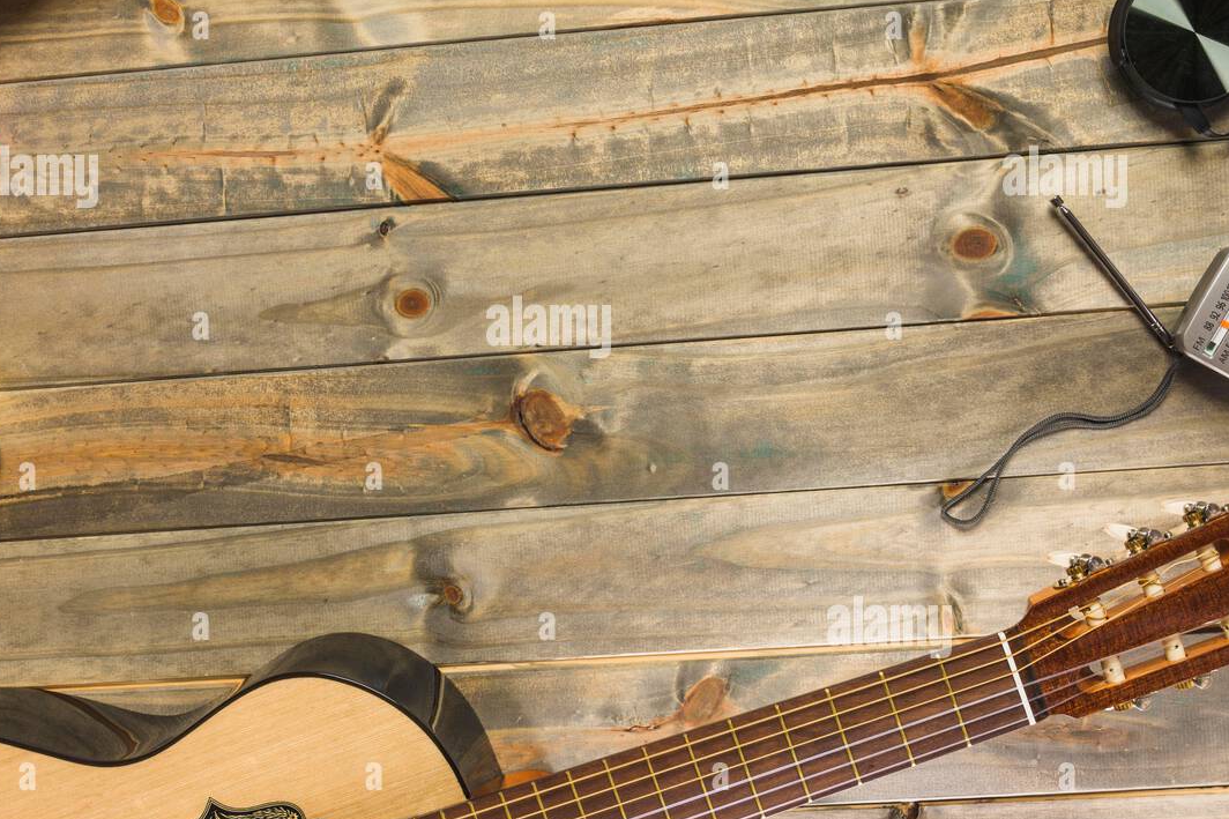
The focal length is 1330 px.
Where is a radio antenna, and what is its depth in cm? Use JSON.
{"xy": [1114, 274], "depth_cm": 73.4}
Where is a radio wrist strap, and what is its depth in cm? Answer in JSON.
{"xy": [1038, 433], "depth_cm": 73.7}
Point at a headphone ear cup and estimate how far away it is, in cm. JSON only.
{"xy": [1189, 32], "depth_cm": 70.9}
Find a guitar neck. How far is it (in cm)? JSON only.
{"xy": [774, 752], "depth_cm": 66.7}
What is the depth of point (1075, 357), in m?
0.739
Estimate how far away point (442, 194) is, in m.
0.751
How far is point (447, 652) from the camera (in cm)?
75.0
